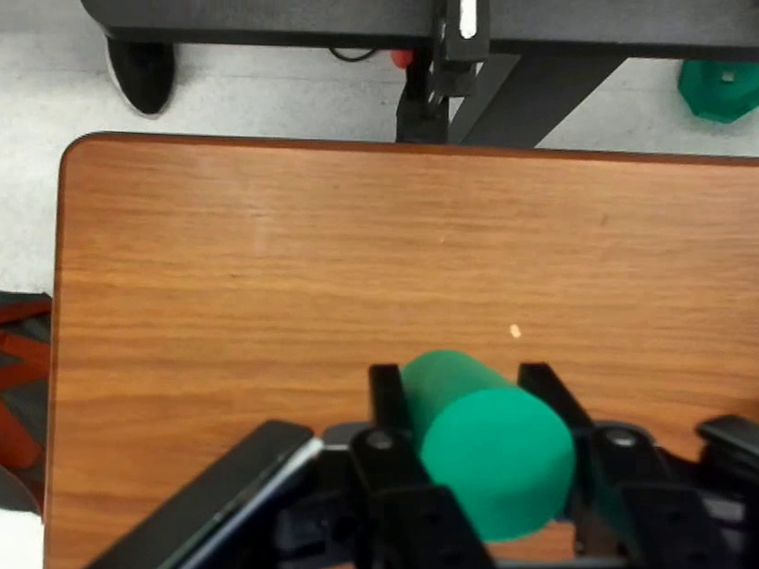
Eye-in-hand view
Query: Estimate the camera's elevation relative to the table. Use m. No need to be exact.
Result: 0.29 meters
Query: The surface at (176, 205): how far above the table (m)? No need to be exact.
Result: 0.00 meters
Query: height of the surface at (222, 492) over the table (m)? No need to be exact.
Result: 0.18 meters
